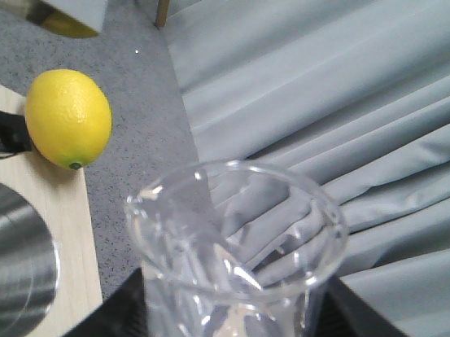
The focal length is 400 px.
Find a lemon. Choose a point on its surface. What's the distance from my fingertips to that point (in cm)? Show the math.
Where the fingertips would meet: at (237, 294), depth ≈ 11.7 cm
Lemon: at (67, 107), depth ≈ 29.8 cm
Forward = object depth − fingertip depth = 29.8 − 11.7 = 18.1 cm
Right of the fingertips ≈ -12.6 cm
Down from the fingertips ≈ -9.0 cm
Total distance = √(forward² + right² + down²) = √(18.1² + (-12.6)² + (-9.0)²) = 23.8 cm
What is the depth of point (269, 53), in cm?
76.7
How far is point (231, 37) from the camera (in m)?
0.767
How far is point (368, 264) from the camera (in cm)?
56.4
